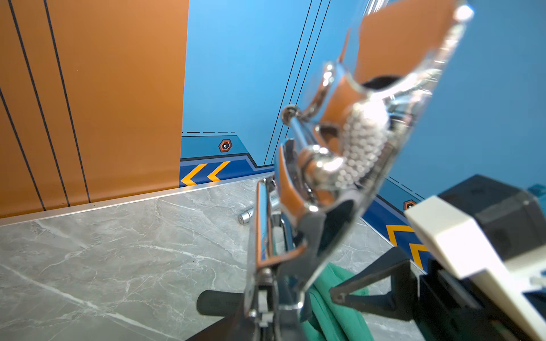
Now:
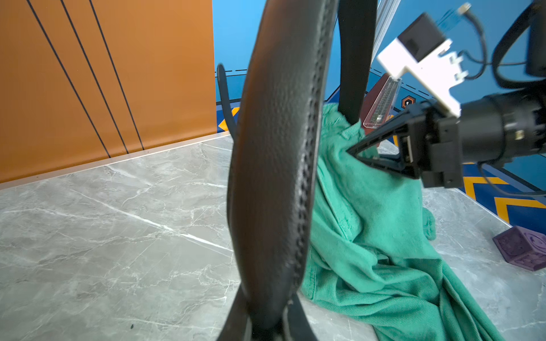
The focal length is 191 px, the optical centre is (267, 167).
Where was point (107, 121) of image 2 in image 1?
[51, 172]
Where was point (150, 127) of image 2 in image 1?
[102, 179]
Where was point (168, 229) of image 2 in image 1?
[92, 306]
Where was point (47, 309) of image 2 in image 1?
out of view
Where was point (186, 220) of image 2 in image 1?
[119, 294]
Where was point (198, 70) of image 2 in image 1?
[164, 129]
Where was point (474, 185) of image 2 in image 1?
[419, 252]
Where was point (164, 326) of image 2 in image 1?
out of view
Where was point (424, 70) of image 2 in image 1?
moved
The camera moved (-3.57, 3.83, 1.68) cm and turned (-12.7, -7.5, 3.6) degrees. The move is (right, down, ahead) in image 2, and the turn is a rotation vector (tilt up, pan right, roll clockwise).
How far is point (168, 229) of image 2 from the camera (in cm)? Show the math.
Match in image 1: (92, 306)
Lens distortion: small, but non-square pixels can throw off triangulation
Estimated depth ≈ 35.0 cm
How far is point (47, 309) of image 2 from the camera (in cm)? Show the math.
Match in image 1: out of view, so can't triangulate
Estimated depth ≈ 25.4 cm
